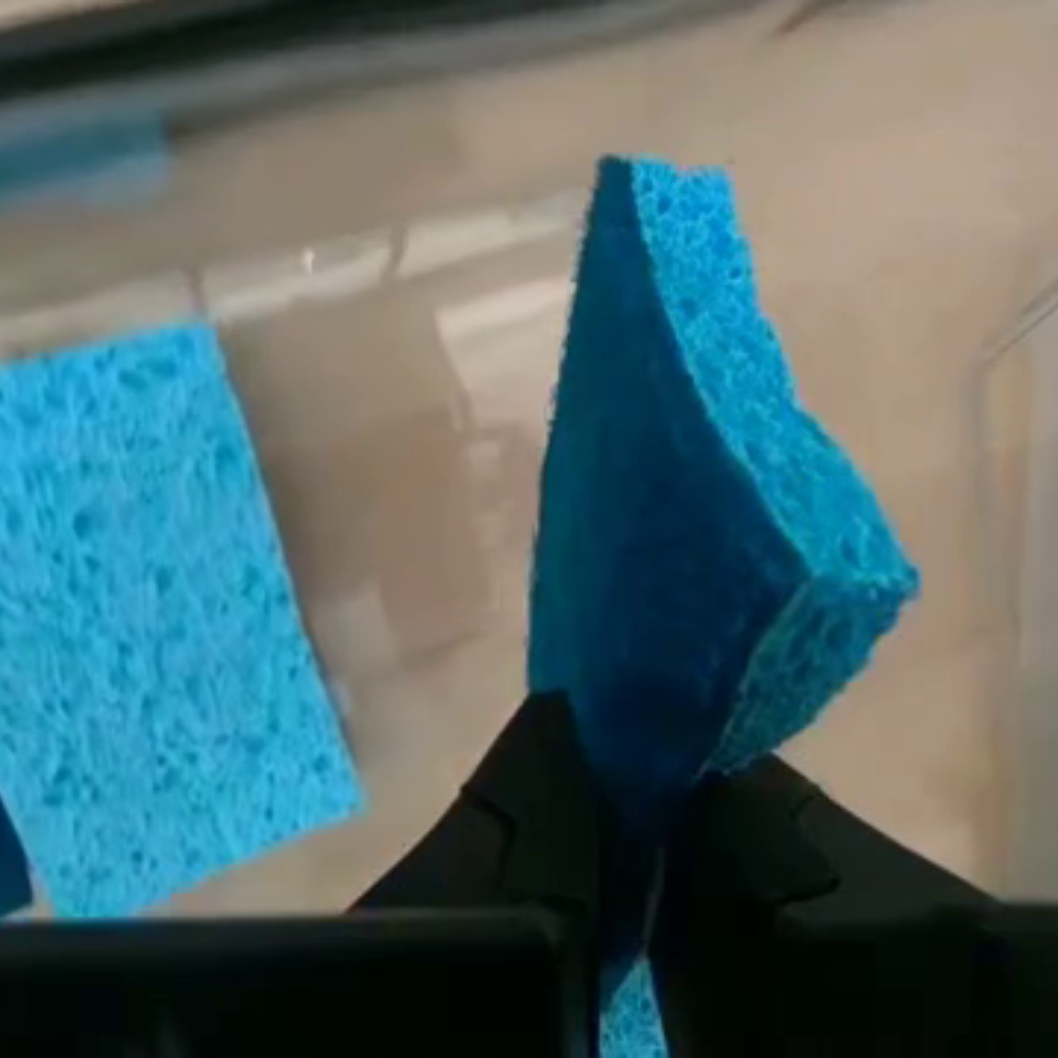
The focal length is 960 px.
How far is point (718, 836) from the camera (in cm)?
6.9
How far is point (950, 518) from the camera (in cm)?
22.6
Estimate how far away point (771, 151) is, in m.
0.201
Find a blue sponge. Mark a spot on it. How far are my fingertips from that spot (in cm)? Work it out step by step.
Where the fingertips would meet: pixel (595, 705), depth ≈ 11.0 cm
Blue sponge: pixel (51, 474), depth ≈ 15.6 cm
Ahead = object depth - fingertip depth = 15.6 - 11.0 = 4.6 cm
Right of the fingertips ≈ -8.5 cm
Down from the fingertips ≈ -3.0 cm
Straight-line distance = sqrt(ahead^2 + right^2 + down^2) = sqrt(4.6^2 + (-8.5)^2 + (-3.0)^2) = 10.1 cm
